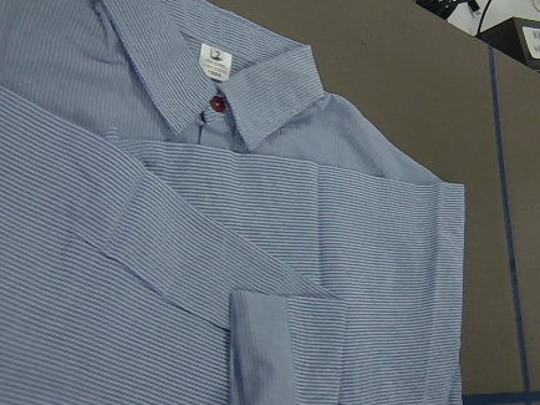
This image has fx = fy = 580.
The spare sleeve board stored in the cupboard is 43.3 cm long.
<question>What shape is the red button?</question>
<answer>The red button is round.</answer>
<question>Compute the depth of the spot at 259,142 in camera coordinates.</question>
<answer>Maybe 44 centimeters.</answer>
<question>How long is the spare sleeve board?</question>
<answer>The spare sleeve board is 43.3 cm long.</answer>
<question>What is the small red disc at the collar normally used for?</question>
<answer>Fastening the shirt</answer>
<question>From this vantage point, how far off is the spot at 195,195?</question>
<answer>It's about 40 centimeters away.</answer>
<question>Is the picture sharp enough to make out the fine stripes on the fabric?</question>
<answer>Yes, the fine stripes on the fabric can be made out.</answer>
<question>Is it the collar label at 213,65 or the spot at 538,67 that's closer to the camera?</question>
<answer>The collar label at 213,65, by the look of it.</answer>
